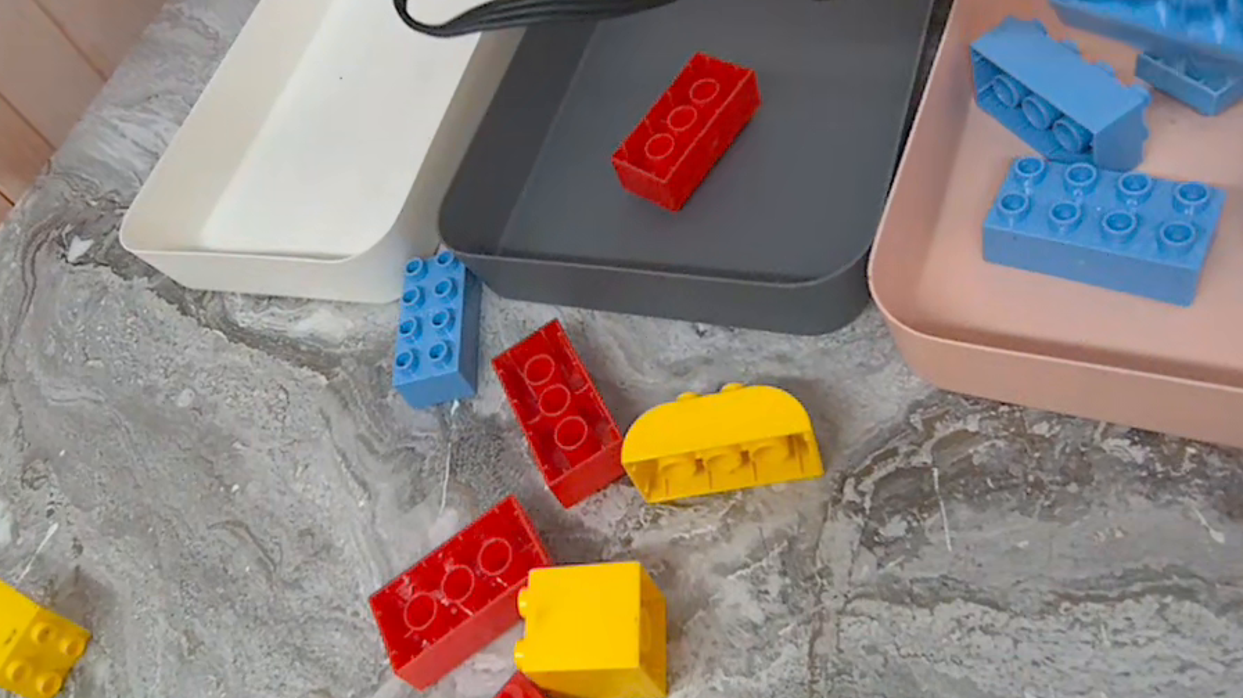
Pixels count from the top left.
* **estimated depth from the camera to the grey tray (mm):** 377
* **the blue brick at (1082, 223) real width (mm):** 36
